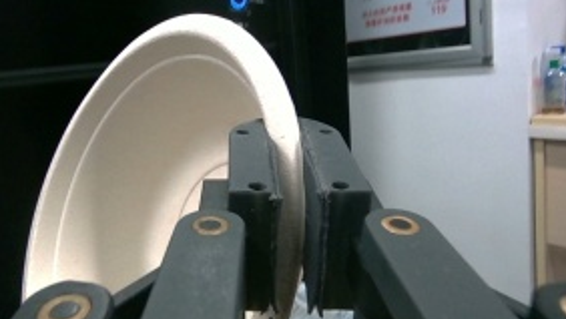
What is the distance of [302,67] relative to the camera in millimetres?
1632

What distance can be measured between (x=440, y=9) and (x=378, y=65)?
32.3 centimetres

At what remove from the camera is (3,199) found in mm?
1184

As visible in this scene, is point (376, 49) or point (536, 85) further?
point (376, 49)

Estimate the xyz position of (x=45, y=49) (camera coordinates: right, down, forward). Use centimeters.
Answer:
(-68.5, -31.7, 117.8)

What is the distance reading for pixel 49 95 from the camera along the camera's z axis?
1.210m

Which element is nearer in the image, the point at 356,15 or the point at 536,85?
the point at 536,85

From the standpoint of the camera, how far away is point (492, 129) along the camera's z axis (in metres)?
1.507

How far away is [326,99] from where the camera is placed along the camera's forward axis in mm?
1643

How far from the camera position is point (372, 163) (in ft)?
6.259

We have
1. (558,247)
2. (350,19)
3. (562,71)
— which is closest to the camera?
(562,71)

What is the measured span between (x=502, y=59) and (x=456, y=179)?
0.457m

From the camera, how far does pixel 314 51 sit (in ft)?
5.312

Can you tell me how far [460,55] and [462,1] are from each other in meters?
0.176

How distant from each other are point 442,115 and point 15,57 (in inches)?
55.46

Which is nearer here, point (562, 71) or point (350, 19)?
point (562, 71)

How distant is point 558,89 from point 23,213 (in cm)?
167.6

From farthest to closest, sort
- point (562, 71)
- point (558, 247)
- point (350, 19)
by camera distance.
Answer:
point (350, 19), point (558, 247), point (562, 71)

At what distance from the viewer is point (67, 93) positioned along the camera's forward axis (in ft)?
4.081

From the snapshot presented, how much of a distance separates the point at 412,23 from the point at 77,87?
117.5cm

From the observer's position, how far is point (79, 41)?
1237 millimetres

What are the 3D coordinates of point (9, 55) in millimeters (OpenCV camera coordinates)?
(-755, -287, 1118)

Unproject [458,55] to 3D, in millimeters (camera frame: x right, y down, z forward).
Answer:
(588, -354, 1501)
